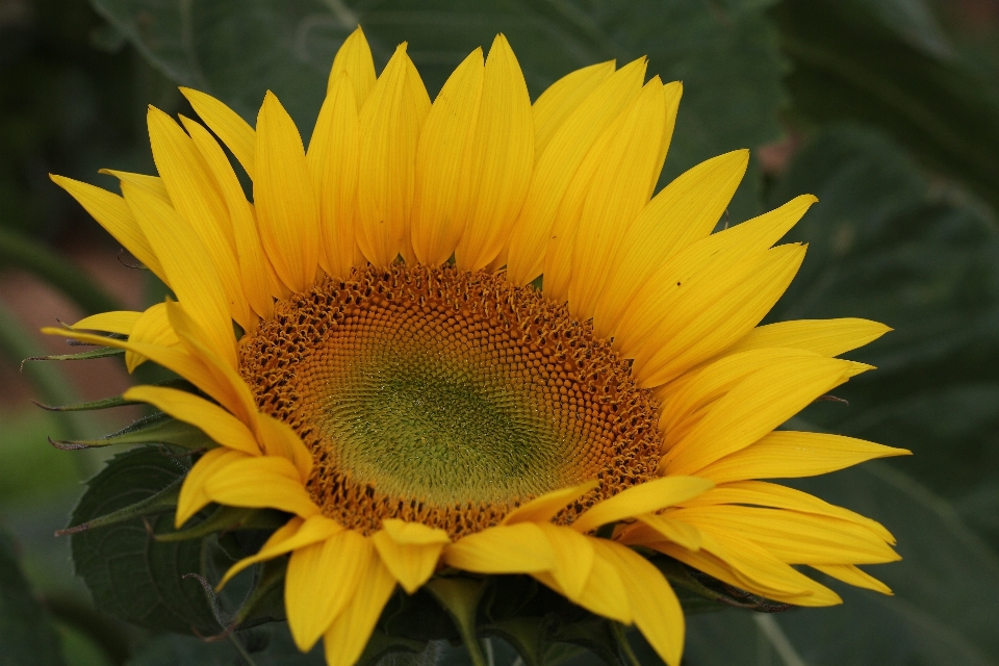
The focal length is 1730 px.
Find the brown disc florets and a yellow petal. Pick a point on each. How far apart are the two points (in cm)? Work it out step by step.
Brown disc florets: at (449, 396), depth ≈ 48.1 cm
Yellow petal: at (616, 196), depth ≈ 46.5 cm
Offset in the image plane ≈ 7.1 cm
Depth offset = 48.1 − 46.5 = 1.6 cm
Straight-line distance = √(offset in the image plane² + depth offset²) = √(7.1² + 1.6²) = 7.3 cm
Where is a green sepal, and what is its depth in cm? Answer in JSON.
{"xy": [147, 435], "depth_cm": 39.0}
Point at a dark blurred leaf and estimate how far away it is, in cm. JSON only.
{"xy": [136, 554], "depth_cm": 47.0}
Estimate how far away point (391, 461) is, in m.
0.455
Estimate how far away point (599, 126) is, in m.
0.467
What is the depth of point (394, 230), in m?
0.485
